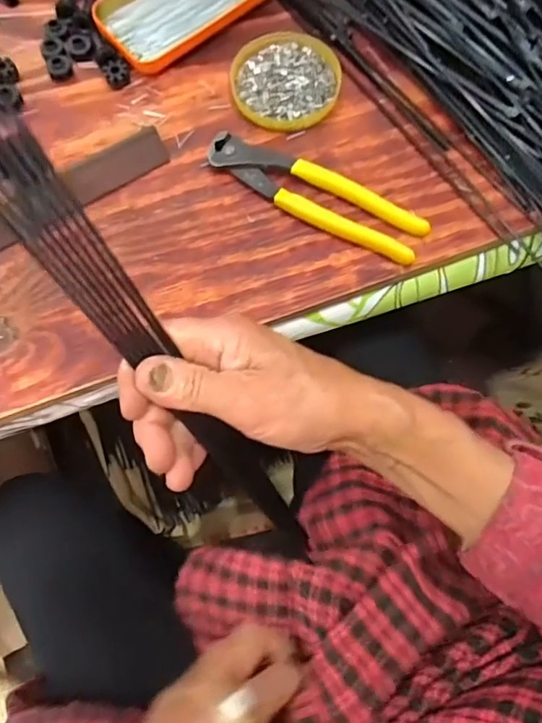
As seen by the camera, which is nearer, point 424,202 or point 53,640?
point 424,202

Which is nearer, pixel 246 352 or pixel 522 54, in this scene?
pixel 246 352

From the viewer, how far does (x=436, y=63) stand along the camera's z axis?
421 mm

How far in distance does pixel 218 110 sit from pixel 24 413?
268 millimetres

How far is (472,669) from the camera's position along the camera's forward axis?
36.7 cm

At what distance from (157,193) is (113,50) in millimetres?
128

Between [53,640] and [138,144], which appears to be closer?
[138,144]

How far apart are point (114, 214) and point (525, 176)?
11.86 inches

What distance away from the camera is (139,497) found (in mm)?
1054

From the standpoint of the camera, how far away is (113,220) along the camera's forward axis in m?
0.40

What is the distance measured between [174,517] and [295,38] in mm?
847

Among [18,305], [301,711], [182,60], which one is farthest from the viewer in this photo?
[182,60]

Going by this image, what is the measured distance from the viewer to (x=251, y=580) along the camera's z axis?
406 millimetres

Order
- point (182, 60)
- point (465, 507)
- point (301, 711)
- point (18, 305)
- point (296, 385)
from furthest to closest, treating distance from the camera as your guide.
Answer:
point (182, 60), point (18, 305), point (301, 711), point (465, 507), point (296, 385)

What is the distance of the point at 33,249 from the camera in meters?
0.25

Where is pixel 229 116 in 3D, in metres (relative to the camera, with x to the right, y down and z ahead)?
(-0.032, -0.189, 0.431)

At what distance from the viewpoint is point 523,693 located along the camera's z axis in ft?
1.09

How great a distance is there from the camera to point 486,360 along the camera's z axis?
1.11 metres

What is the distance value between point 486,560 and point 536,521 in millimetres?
41

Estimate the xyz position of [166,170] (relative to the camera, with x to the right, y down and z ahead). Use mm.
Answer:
(-78, -143, 418)

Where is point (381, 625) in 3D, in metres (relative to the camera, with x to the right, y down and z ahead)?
(0.068, 0.163, 0.347)

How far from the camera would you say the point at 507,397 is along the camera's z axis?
856 millimetres
